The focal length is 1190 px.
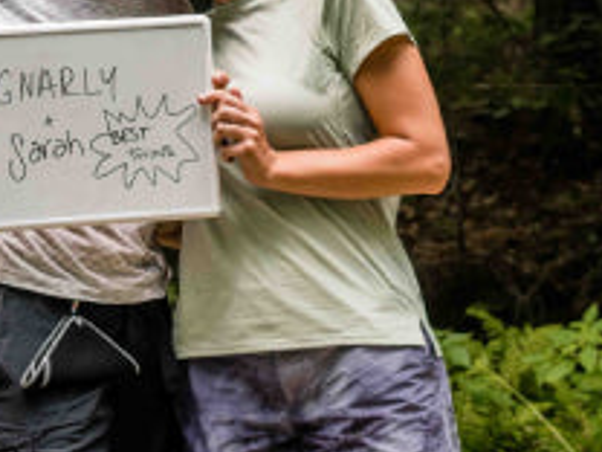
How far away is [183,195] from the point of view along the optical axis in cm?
199

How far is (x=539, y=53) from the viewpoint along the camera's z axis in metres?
6.46

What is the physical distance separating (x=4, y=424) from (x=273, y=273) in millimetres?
542

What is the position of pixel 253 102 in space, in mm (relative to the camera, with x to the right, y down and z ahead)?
(-84, -215, 2066)

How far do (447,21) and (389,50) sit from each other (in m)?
5.08

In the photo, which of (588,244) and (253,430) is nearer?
(253,430)

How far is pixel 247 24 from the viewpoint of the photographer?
7.03 ft

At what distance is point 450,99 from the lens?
6138mm

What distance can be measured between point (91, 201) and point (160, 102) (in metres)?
0.20

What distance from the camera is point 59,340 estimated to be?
81.0 inches

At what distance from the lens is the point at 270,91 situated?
81.7 inches

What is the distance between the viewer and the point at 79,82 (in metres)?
1.97

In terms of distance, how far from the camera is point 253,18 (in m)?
2.14

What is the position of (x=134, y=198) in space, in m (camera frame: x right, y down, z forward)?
(-0.28, -0.05, 1.98)

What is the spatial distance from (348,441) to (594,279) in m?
4.35

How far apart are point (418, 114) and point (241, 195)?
0.34 meters

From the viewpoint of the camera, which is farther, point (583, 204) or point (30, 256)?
point (583, 204)

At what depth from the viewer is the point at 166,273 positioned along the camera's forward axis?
2.25 m

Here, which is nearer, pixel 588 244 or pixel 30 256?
pixel 30 256

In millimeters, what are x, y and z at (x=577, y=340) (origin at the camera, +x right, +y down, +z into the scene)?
(1049, 434, 4674)

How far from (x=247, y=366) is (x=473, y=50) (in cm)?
500
